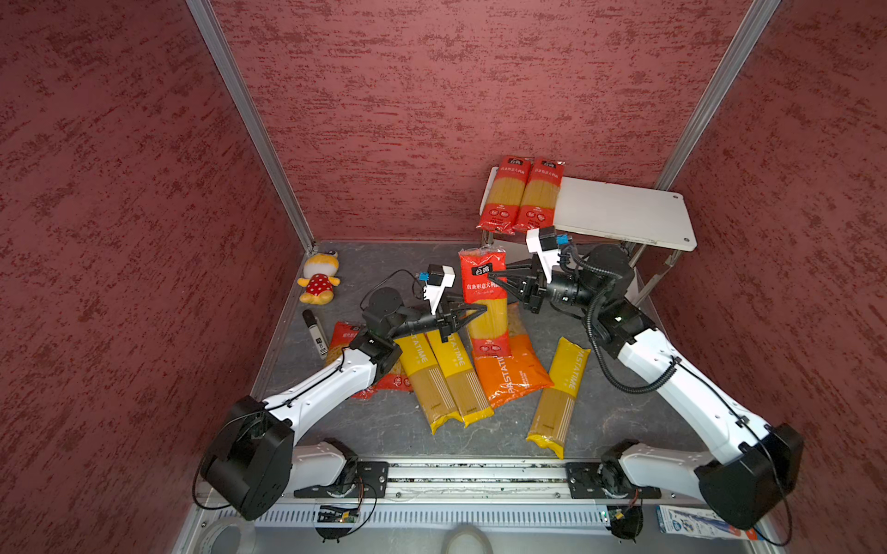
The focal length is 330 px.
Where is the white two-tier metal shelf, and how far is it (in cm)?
(628, 216), 132.7 cm
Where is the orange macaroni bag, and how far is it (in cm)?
(521, 372), 88.3 cm
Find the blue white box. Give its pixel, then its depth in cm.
(673, 520), 70.1 cm
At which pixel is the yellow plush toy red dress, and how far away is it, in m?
(319, 280), 1.044 m
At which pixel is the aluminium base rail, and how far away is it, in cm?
(436, 495), 74.2 cm
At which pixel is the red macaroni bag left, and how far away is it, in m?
(396, 379), 0.870 m
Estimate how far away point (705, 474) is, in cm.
46.1
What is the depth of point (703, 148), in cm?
91.2
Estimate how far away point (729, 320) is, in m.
0.82
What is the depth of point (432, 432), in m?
0.79
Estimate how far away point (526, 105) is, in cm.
86.9
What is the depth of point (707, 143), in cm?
89.5
